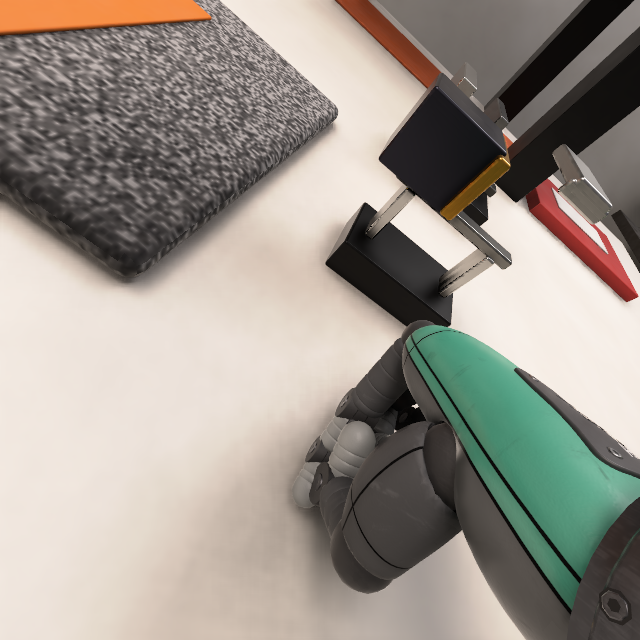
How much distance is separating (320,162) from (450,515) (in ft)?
1.018

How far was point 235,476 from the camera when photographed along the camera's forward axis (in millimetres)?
148

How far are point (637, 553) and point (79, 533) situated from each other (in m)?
0.145

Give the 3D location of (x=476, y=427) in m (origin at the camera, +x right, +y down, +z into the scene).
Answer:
(0.038, 0.026, 0.084)

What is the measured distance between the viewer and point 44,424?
0.123 metres

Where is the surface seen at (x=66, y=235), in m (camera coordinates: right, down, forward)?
(-0.111, -0.037, 0.152)

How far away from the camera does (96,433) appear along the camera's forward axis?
130 mm

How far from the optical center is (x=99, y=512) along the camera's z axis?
4.69 inches

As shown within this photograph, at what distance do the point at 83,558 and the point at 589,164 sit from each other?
2.231 meters

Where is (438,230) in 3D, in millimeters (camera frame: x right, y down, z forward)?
(134, -101, 393)

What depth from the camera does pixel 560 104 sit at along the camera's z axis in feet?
1.867

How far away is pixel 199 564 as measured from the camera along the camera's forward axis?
0.416 ft

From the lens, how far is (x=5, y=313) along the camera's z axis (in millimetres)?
133

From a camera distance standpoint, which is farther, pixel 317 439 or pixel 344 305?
pixel 344 305

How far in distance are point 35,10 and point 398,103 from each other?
0.497m

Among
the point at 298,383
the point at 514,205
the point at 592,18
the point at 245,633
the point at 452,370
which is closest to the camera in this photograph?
the point at 452,370

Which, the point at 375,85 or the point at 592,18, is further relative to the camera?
the point at 592,18

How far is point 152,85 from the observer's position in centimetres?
22.0

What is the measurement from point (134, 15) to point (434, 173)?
238 millimetres

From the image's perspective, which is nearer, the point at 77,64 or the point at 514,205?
the point at 77,64

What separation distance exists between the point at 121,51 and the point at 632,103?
0.666m

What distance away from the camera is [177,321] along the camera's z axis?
0.169 meters

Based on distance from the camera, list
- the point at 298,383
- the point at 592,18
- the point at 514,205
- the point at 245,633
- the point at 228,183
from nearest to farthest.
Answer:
the point at 245,633 → the point at 298,383 → the point at 228,183 → the point at 514,205 → the point at 592,18
